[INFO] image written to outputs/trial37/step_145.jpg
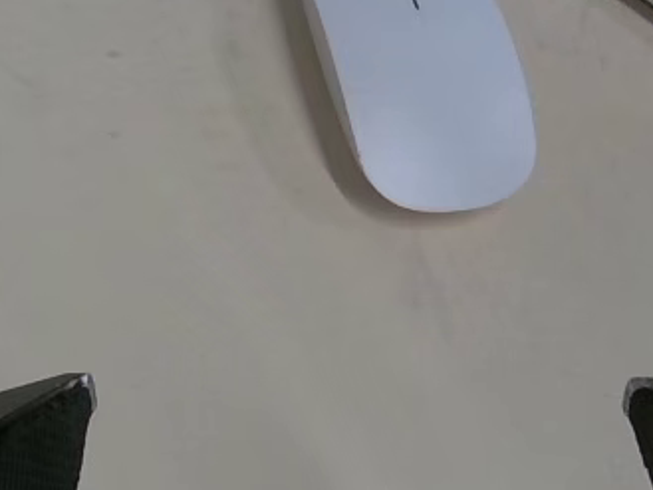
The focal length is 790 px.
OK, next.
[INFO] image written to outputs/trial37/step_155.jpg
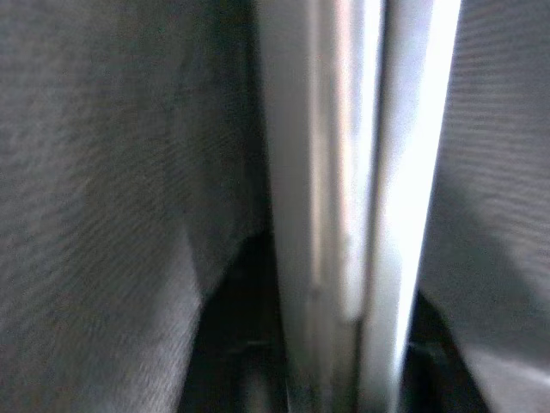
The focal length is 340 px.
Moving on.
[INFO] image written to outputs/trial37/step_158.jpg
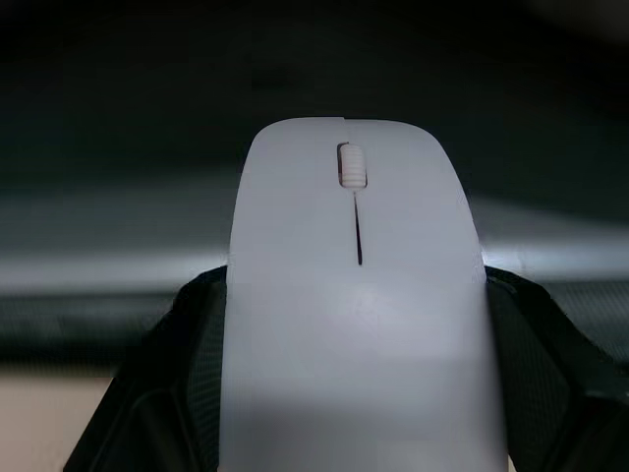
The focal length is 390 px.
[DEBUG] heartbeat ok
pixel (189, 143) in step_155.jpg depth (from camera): 72 millimeters
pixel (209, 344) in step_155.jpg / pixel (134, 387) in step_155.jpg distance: 31 millimeters
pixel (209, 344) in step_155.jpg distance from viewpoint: 57 millimeters
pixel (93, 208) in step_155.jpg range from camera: 59 millimeters
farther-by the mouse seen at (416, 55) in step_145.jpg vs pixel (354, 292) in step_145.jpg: 44 millimeters
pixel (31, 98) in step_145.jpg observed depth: 203 millimeters
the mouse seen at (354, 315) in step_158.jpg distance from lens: 79 millimeters
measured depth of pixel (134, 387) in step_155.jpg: 73 millimeters
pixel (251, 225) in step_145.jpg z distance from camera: 191 millimeters
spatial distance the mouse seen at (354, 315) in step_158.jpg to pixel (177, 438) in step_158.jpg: 38 millimeters
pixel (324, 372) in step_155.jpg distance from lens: 58 millimeters
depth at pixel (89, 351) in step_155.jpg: 64 millimeters
